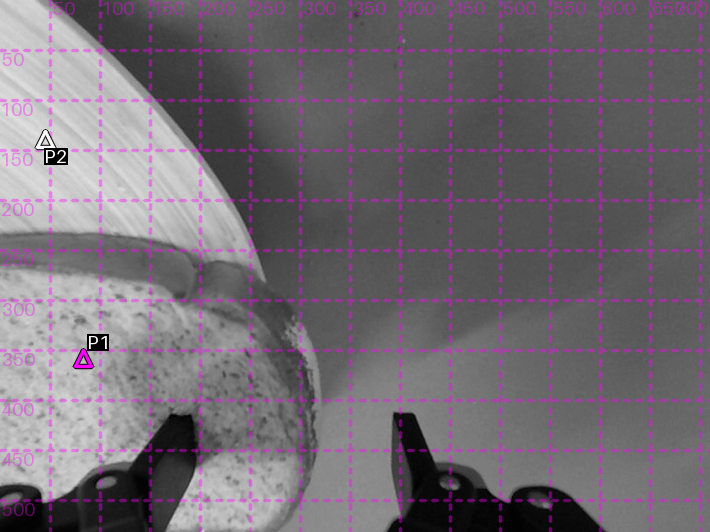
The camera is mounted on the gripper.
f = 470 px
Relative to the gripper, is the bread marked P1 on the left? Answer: Yes.
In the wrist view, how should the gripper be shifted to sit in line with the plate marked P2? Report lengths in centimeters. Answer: 6.1 left, 9.6 up
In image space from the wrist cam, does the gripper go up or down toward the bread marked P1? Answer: up
